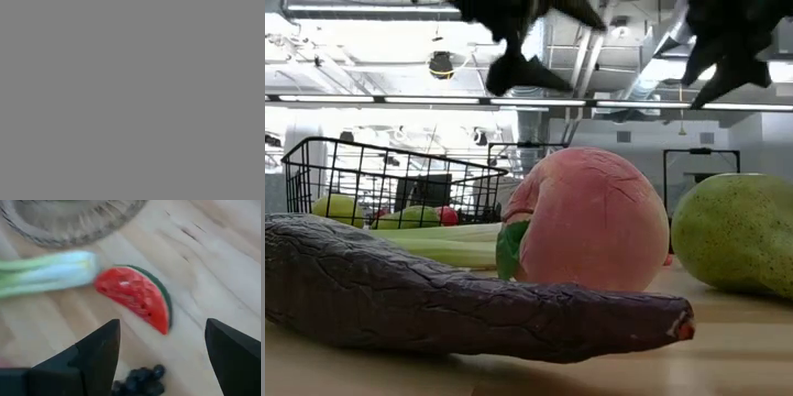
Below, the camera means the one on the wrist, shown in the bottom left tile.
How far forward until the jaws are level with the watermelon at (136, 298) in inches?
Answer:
Roughly 7.5 inches.
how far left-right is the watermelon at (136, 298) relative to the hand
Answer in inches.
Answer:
1.0 inches to the left.
